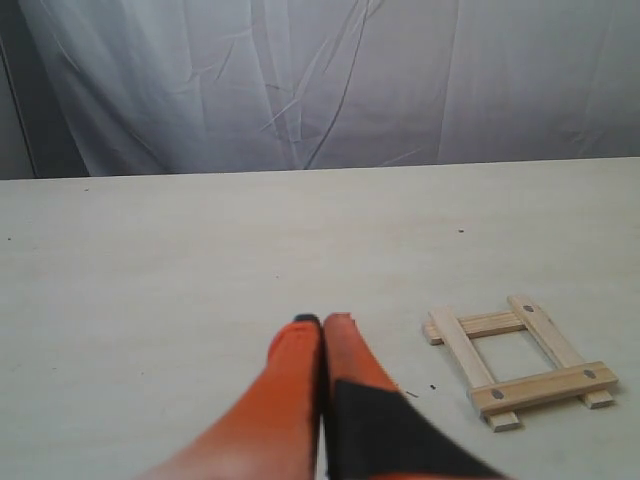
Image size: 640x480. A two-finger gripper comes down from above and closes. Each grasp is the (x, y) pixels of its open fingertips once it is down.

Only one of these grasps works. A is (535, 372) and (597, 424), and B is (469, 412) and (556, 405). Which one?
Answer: A

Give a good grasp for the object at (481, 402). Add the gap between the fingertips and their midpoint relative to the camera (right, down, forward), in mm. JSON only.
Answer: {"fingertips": [[523, 375], [561, 419]], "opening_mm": 40, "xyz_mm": [156, 125, 348]}

